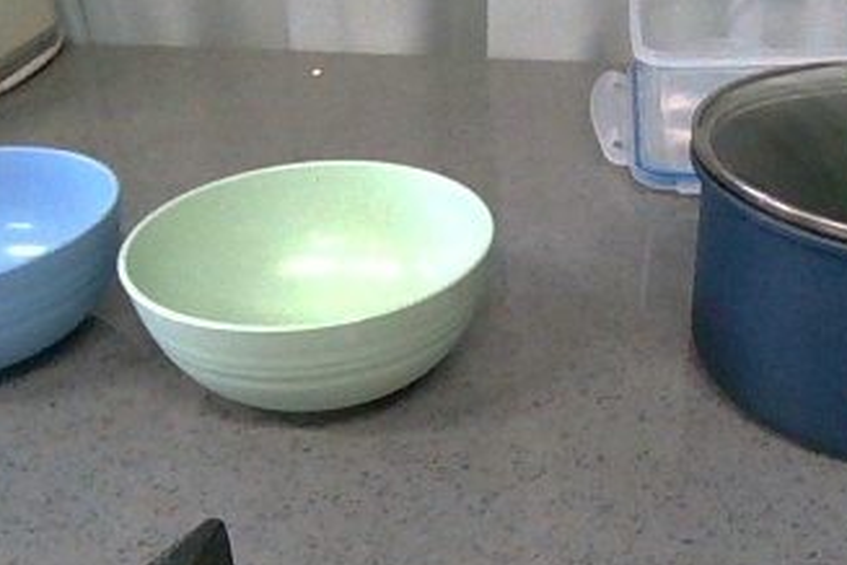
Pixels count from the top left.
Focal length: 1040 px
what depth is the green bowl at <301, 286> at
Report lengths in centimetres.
I'd say 43 centimetres.
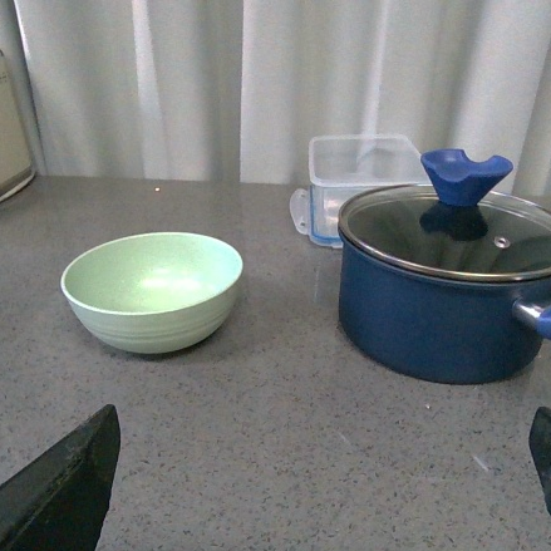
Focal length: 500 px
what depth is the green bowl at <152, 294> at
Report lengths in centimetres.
I'd say 43 centimetres.
